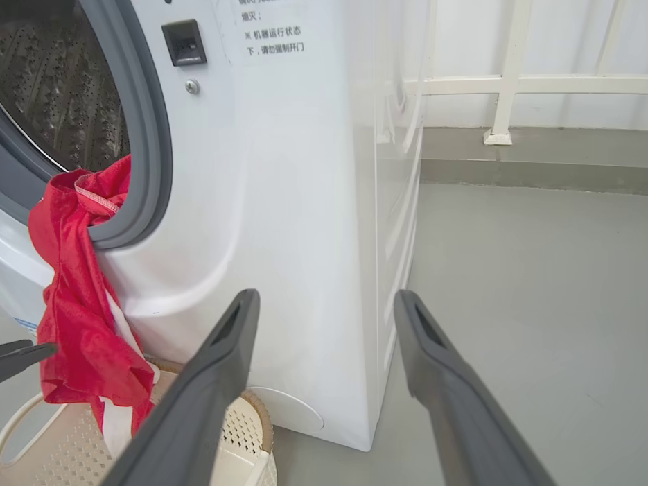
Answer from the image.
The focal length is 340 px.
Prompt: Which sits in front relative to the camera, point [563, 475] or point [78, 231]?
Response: point [78, 231]

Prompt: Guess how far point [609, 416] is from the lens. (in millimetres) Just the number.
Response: 433

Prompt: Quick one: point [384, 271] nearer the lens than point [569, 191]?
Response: Yep.

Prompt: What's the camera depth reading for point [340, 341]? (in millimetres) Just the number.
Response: 281

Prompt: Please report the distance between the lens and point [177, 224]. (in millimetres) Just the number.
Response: 284

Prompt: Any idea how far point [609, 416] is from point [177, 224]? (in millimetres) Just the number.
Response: 570

